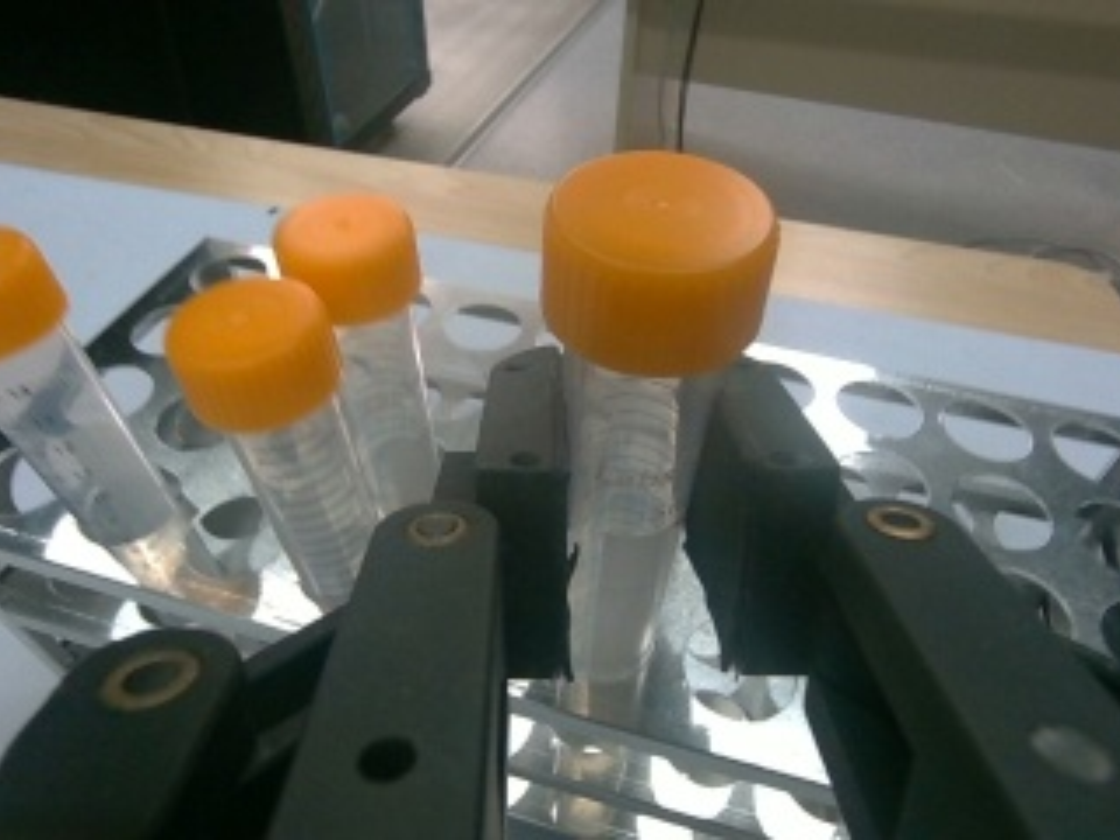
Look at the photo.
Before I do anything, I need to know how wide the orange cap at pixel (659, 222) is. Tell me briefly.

Around 0.018 m, I'd say.

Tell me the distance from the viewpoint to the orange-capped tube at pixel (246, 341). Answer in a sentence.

It's about 0.096 m away.

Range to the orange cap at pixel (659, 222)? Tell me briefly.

Maybe 0.059 m.

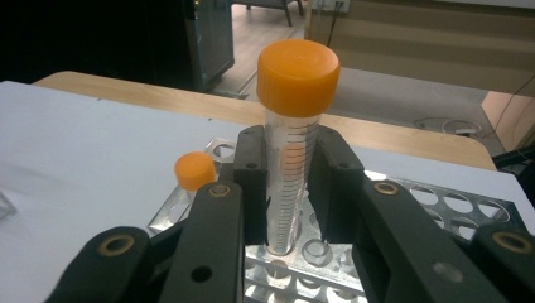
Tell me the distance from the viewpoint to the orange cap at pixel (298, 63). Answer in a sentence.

It's about 0.060 m away.

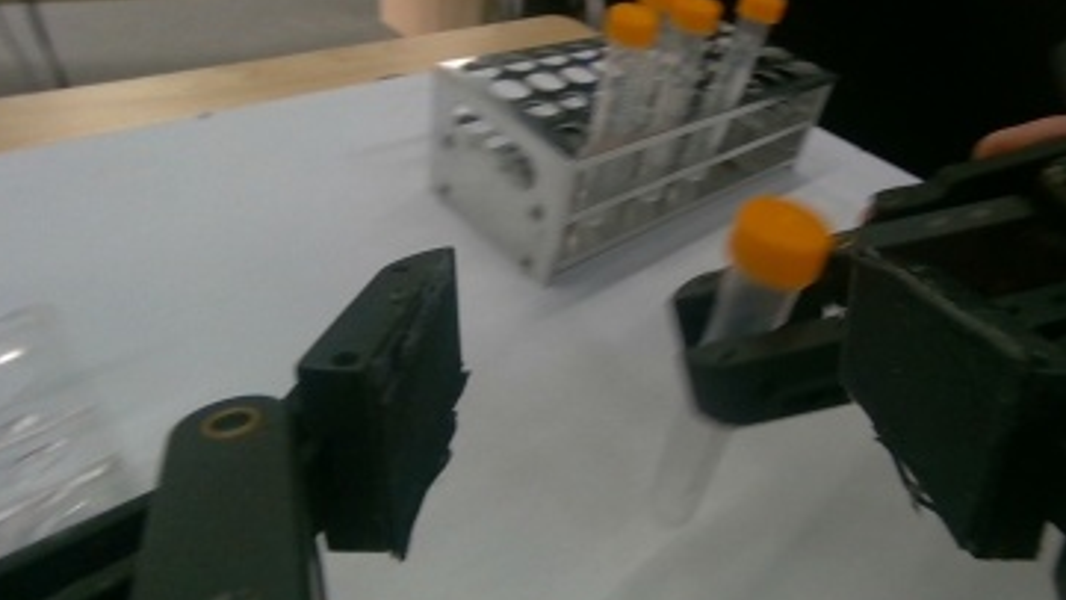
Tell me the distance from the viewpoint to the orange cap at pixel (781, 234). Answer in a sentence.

It's about 0.138 m away.

